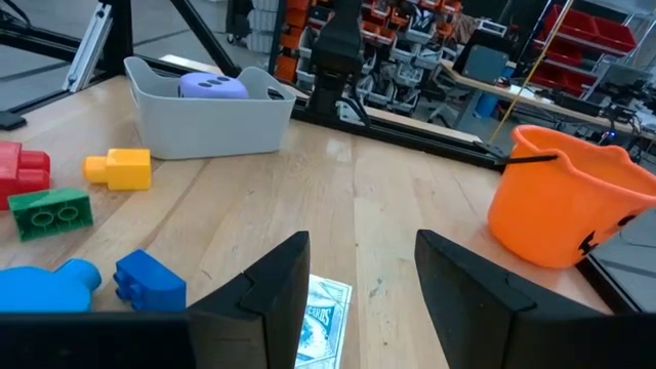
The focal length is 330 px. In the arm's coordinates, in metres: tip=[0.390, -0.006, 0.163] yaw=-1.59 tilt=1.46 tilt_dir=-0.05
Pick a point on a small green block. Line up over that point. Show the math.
Small green block: at (51, 211)
Going straight down, the gripper lands: below the image
Error right in the image ≈ -0.209 m
Error up in the image ≈ 0.135 m
Image right, in the arm's axes = (cos(yaw), sin(yaw)) = (cos(-1.59), sin(-1.59)) = (-0.019, -1.000)
Image up, in the arm's axes = (-sin(yaw), cos(yaw)) = (1.000, -0.019)
Move = error right × image right + error up × image up = -0.209 × (-0.019, -1.000) + 0.135 × (1.000, -0.019) = (0.139, 0.206) m
Goal = tip + move = (0.390, -0.006) + (0.139, 0.206) = (0.529, 0.200) m
Length of the move = √(0.139² + 0.206²) = 0.249 m
Lined up before moving (within 0.02 m)? 0.249 ≥ 0.02, so no
